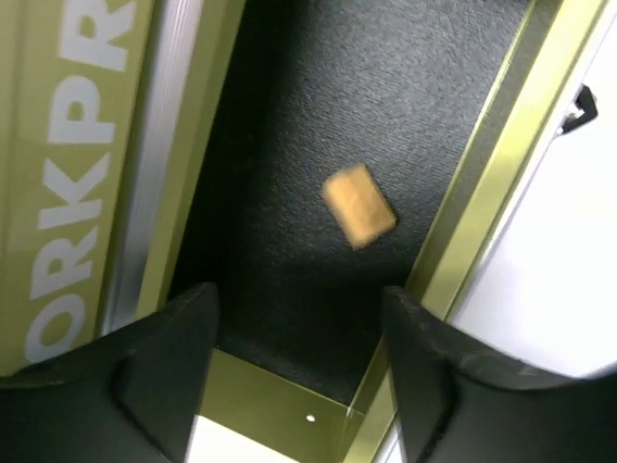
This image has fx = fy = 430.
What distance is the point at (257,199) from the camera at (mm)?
230 mm
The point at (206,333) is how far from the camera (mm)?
138 mm
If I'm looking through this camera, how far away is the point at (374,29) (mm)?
213 mm
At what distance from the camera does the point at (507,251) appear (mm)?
215 mm
